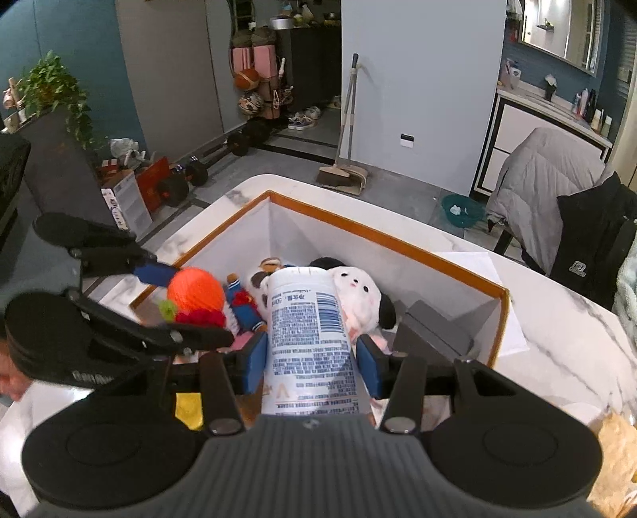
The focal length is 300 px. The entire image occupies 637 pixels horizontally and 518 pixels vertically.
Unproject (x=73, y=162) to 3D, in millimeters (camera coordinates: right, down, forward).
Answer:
(-1314, -577, 1140)

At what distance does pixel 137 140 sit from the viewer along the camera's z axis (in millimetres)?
1750

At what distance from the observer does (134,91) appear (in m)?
1.529

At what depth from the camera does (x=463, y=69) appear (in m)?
1.190

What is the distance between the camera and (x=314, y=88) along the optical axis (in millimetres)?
2813

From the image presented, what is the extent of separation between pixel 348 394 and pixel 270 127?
2.899 m

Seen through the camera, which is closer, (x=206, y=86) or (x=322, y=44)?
(x=206, y=86)

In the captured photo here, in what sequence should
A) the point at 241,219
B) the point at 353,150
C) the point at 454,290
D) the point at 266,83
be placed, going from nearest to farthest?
the point at 454,290 < the point at 241,219 < the point at 353,150 < the point at 266,83

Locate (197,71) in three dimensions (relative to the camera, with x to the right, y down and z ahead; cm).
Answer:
(-96.4, -161.4, 191.2)

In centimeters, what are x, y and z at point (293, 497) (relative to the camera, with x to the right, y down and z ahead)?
(-0.3, 3.7, 3.7)

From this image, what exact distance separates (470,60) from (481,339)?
1.599 metres

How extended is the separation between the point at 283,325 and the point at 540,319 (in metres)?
0.413

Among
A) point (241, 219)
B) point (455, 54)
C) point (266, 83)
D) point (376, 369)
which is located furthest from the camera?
point (266, 83)

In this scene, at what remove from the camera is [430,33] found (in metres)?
1.126

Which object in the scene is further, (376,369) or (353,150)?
(353,150)

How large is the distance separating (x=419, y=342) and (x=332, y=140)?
247.8cm

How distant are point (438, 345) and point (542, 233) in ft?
2.151

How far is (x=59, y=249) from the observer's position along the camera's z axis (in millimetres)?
135

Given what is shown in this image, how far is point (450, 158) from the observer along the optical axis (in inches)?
64.25

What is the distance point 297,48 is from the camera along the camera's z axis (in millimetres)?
2316

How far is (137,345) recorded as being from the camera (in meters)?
0.131

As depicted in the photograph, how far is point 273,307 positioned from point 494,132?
1.827 meters

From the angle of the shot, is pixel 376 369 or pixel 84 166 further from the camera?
pixel 84 166
